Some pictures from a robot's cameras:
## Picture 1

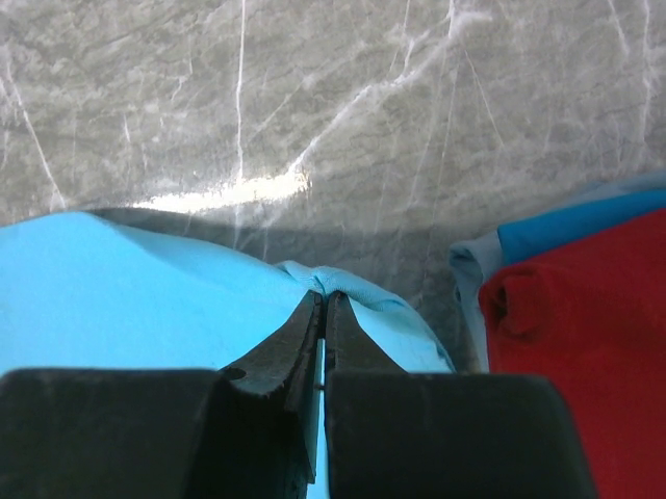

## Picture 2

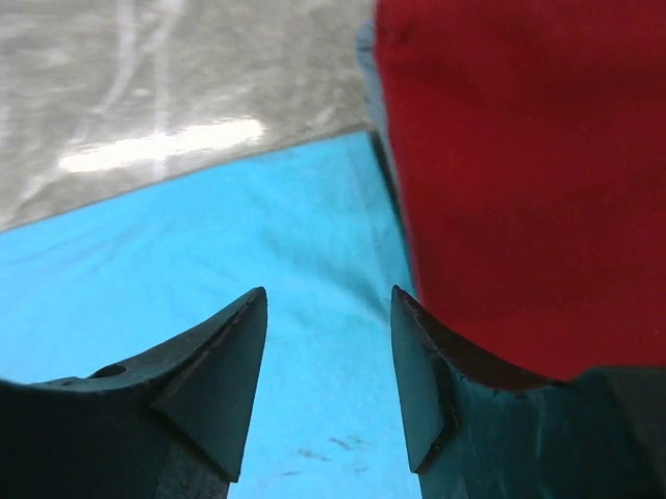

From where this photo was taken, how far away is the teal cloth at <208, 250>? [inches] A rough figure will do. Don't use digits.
ten inches
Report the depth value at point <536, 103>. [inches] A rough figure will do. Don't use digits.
six inches
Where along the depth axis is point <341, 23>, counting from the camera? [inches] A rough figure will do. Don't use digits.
nine inches
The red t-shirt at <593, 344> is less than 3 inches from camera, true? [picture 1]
no
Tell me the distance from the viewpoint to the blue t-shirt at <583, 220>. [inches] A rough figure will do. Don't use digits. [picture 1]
seven inches
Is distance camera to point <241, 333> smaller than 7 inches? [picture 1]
no
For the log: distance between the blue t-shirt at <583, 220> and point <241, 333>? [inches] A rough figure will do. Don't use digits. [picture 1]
eight inches
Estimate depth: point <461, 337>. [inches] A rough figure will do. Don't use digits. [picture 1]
ten inches
